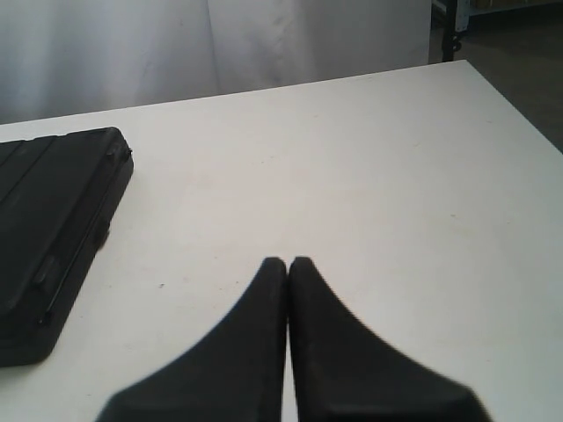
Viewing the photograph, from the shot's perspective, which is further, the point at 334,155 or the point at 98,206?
the point at 334,155

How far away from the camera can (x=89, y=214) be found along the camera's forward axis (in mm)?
390

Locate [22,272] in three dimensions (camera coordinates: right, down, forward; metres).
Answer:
(-0.182, 0.056, 0.309)

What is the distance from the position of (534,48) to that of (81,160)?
240.3 centimetres

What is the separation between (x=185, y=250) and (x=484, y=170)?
30.0cm

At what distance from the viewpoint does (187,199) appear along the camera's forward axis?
0.458 meters

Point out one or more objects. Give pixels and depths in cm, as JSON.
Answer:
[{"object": "case", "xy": [53, 220], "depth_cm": 35.4}]

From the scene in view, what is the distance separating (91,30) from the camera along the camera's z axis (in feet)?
2.488

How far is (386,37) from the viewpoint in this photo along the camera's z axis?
815 mm

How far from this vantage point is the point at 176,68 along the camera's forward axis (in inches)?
31.21

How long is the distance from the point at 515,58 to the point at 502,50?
12.0cm

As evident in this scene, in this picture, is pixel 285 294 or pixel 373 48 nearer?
pixel 285 294

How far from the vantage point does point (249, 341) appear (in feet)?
0.244

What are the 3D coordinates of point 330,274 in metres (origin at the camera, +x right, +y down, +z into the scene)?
(0.040, 0.066, 0.349)

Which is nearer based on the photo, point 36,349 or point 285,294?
point 285,294

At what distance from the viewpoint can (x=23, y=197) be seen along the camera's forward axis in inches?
15.24

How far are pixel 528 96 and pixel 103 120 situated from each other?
5.830 feet

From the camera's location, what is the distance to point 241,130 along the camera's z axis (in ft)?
1.854
